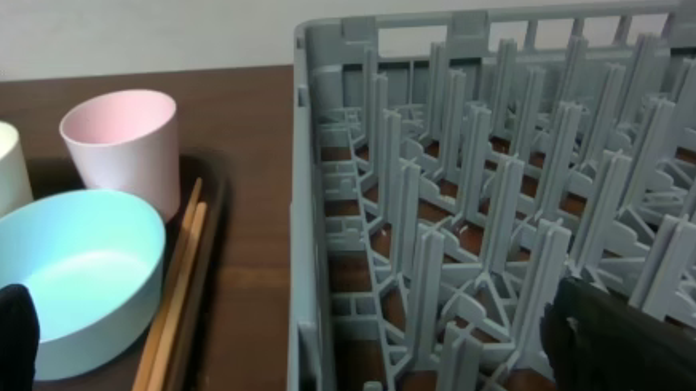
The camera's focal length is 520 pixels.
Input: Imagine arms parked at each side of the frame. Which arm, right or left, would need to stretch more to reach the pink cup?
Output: right
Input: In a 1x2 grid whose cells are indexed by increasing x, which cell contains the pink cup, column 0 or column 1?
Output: column 0
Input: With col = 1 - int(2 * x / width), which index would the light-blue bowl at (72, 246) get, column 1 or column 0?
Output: column 1
